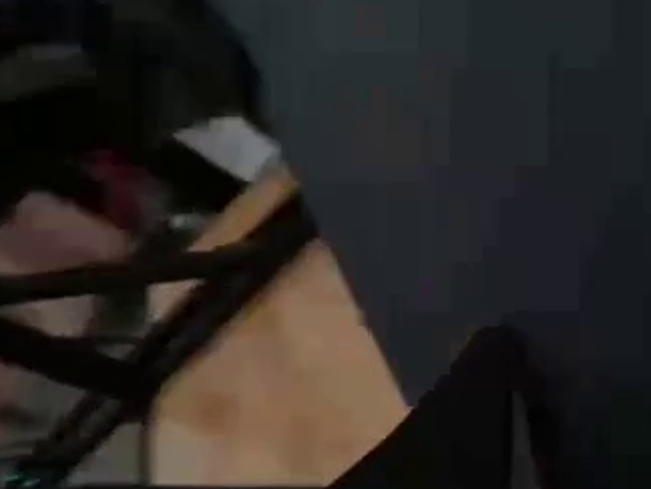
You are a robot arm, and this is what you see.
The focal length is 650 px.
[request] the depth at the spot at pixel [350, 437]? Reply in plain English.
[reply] The range from the camera to the spot at pixel [350, 437] is 20.7 in.
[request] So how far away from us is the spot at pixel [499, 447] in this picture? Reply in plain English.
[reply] Along the camera's viewing axis, the spot at pixel [499, 447] is 2.5 in out.
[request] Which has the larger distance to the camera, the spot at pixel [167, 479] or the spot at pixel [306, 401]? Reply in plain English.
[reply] Seen from the camera, of the spot at pixel [167, 479] and the spot at pixel [306, 401] the further one is the spot at pixel [167, 479].
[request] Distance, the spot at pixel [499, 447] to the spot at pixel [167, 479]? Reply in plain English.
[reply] The real-world distance between the spot at pixel [499, 447] and the spot at pixel [167, 479] is approximately 26.6 in.
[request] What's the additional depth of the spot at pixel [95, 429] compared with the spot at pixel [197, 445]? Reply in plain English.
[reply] Along the optical axis, the spot at pixel [95, 429] is offset behind the spot at pixel [197, 445] by 4.4 in.
